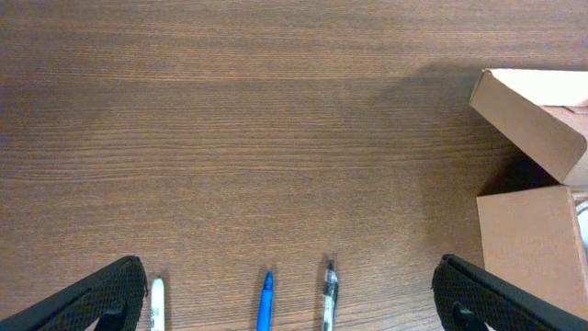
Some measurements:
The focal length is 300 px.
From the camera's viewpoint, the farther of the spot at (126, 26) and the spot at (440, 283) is the spot at (126, 26).
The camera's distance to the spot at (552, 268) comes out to 24 centimeters.
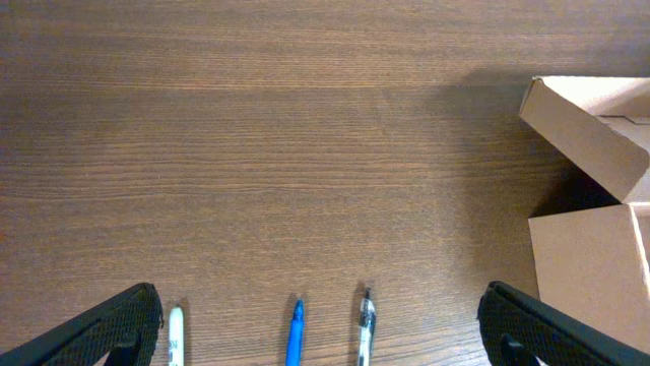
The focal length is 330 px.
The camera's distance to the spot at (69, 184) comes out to 30 centimeters.
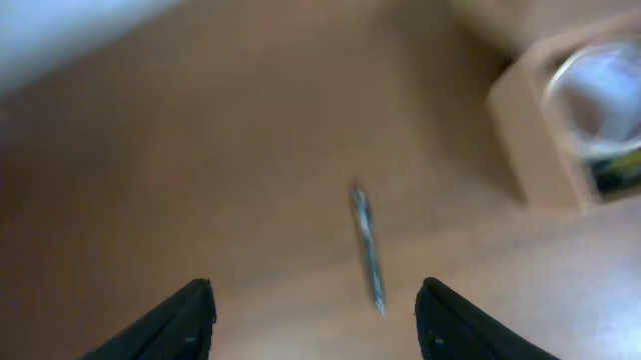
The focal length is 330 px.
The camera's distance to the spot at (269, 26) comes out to 39 centimeters.
